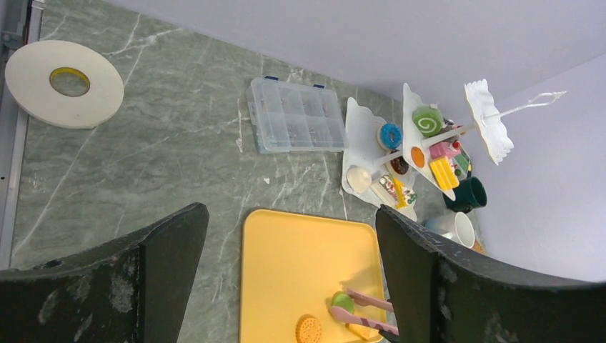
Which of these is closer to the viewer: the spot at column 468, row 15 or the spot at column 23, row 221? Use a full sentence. Of the spot at column 23, row 221 and the spot at column 468, row 15, the one nearer the lens is the spot at column 23, row 221.
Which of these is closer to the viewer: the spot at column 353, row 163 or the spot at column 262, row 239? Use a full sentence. Of the spot at column 262, row 239 and the spot at column 353, row 163, the one nearer the lens is the spot at column 262, row 239.
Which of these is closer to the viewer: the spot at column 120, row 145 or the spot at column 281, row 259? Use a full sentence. Of the spot at column 281, row 259 and the spot at column 120, row 145, the one nearer the lens is the spot at column 120, row 145.
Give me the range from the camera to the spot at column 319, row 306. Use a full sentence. The range from the camera to the spot at column 319, row 306 is 52.4 centimetres.
